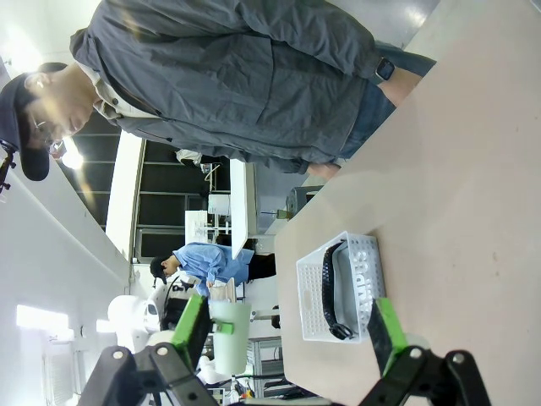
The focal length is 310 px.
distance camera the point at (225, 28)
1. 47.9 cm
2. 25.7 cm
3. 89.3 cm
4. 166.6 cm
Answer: 1.
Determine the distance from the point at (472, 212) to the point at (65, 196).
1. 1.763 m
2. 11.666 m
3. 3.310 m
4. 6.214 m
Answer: 3.
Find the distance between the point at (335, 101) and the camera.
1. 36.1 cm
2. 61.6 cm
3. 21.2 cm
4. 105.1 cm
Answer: 2.
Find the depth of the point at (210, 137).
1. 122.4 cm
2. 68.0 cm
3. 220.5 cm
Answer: 2.
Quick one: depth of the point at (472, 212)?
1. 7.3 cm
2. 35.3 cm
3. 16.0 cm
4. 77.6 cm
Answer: 2.
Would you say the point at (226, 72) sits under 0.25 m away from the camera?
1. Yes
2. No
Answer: 2.
